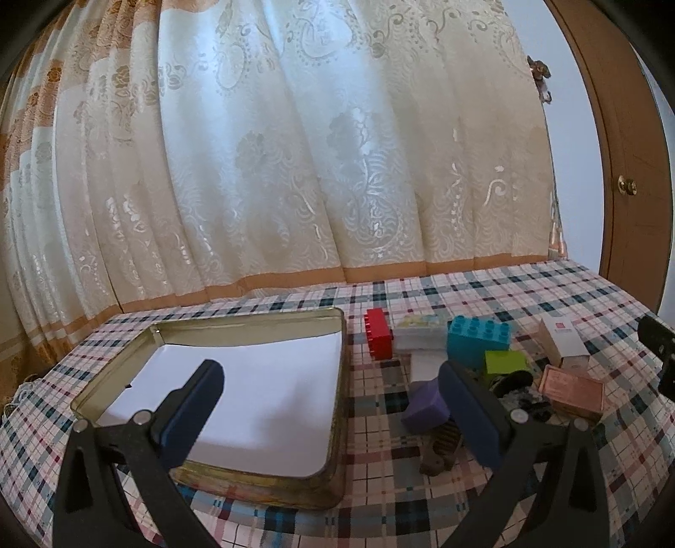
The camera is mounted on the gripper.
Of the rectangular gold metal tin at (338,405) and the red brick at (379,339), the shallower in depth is the rectangular gold metal tin.
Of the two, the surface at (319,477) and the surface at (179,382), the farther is the surface at (179,382).
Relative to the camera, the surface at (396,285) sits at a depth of 43.1 cm.
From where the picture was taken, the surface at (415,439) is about 16.6 cm away.
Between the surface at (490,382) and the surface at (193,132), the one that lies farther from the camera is the surface at (193,132).
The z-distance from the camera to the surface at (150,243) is 45.6 cm.
